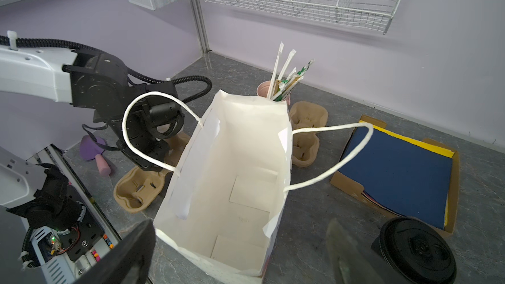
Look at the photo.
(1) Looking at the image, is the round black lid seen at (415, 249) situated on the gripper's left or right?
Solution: Right, that's it.
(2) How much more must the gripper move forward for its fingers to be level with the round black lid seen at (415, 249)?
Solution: 4.2 inches or so.
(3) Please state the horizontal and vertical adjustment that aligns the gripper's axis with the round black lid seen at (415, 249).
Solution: Shift 10.0 inches right and 7.5 inches down.
